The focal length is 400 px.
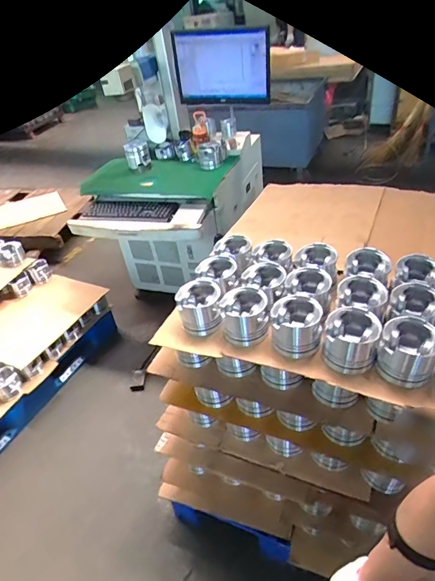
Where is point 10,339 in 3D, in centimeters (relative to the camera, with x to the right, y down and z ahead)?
(-106.1, 25.2, 203.0)

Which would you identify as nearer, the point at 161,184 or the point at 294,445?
the point at 294,445

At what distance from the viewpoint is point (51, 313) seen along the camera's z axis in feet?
6.897

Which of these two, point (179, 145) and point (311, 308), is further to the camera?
point (179, 145)

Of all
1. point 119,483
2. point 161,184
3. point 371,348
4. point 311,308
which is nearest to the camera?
point 371,348

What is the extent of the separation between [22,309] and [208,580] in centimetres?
153.5

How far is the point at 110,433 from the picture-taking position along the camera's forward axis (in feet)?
5.885

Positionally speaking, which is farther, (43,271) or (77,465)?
(43,271)

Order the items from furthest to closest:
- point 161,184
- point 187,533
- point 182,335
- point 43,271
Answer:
point 43,271
point 161,184
point 187,533
point 182,335

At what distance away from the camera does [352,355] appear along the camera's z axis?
2.693 feet

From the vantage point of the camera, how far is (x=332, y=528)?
1.118 meters

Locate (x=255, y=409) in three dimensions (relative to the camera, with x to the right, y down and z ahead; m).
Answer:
(0.099, 0.309, 1.026)

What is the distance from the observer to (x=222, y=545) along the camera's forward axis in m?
1.269

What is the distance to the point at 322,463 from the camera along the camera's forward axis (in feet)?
3.274

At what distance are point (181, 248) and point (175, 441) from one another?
1188 millimetres

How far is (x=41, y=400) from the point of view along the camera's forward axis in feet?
6.118

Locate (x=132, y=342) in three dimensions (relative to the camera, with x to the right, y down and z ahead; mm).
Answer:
(-478, 292, 2214)

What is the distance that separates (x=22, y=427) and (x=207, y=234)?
1.222 m

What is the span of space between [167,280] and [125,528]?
1.290 metres

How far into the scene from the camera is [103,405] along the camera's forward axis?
1895 mm

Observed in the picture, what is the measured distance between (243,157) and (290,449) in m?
1.462

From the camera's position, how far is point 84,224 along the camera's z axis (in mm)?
1828

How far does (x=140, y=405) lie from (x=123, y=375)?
183mm
